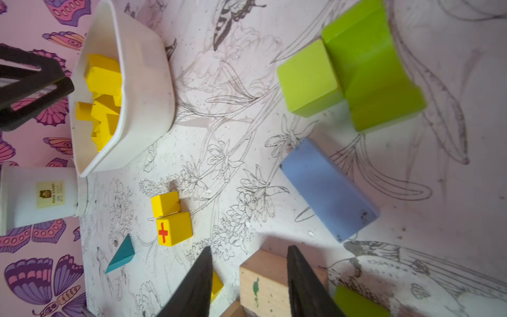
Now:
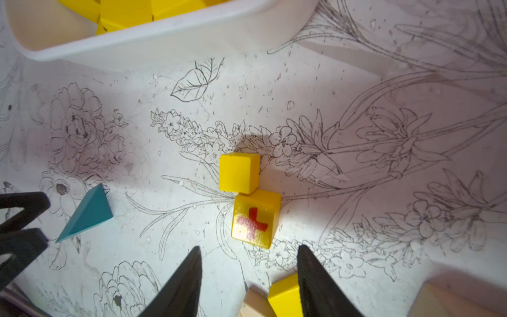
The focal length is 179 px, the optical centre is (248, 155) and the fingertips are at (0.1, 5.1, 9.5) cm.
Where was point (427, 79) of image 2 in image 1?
[222, 121]
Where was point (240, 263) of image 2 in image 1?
[185, 266]
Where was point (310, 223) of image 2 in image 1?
[204, 226]
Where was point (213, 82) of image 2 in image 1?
[155, 157]
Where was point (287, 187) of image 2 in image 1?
[191, 206]
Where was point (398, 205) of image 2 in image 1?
[233, 199]
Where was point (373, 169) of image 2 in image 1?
[218, 181]
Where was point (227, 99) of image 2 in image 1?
[161, 164]
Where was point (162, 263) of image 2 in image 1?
[156, 279]
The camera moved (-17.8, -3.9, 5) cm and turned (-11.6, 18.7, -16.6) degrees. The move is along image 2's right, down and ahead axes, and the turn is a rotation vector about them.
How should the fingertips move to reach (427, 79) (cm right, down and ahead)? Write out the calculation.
In image 1: (222, 121)
Lens distortion: small
Corrected for the turn = (222, 121) rotated by (11.6, -18.7, 16.6) degrees = (173, 59)
Disparity in x = 173 − 427 = -254 px
Pixels from centre = 173 − 248 = -75 px
Depth = (focal length × move right − pixels from centre × move ahead) / disparity = (179 × (-17.8) − (-75) × 5) / (-254) = (-3186.2 − (-375)) / (-254) = -2811.2 / (-254) = 11.1 cm
Right of the camera ≈ 11.1 cm
Down from the camera ≈ -4.4 cm
From the fingertips = (right, down, depth) − fingertips = (11.1, -4.4, 11.1) − (0.1, 5.1, 9.5) = (11.0, -9.5, 1.6) cm
Between the fingers? no
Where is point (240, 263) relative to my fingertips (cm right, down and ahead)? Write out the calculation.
In image 1: (185, 266)
Lens distortion: small
Corrected for the turn = (185, 266) rotated by (11.6, -18.7, 16.6) degrees = (89, 206)
Disparity in x = 89 − 240 = -151 px
Pixels from centre = 89 − 248 = -159 px
Depth = (focal length × move right − pixels from centre × move ahead) / disparity = (179 × (-17.8) − (-159) × 5) / (-151) = (-3186.2 − (-795)) / (-151) = -2391.2 / (-151) = 15.8 cm
Right of the camera ≈ -0.7 cm
Down from the camera ≈ 8.9 cm
From the fingertips = (right, down, depth) − fingertips = (-0.7, 8.9, 15.8) − (0.1, 5.1, 9.5) = (-0.8, 3.8, 6.3) cm
Between the fingers? no
